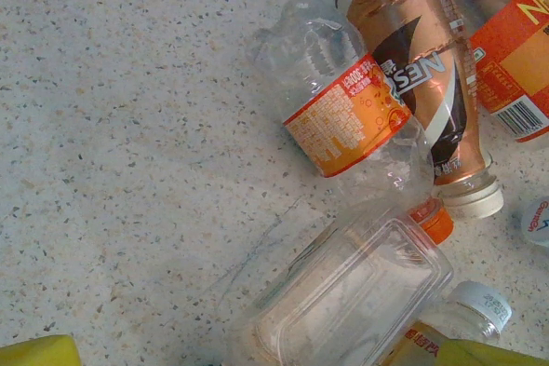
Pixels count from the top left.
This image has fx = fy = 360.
To open up the sideways distance to the brown Nescafe bottle located at x=415, y=37, should the arm shift left or right as seen by the wrist camera? Answer in JSON. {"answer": "left"}
Is there more horizontal room between the brown Nescafe bottle located at x=415, y=37 and the left edge of the photo than between it and the right edge? Answer in JSON. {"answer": "yes"}
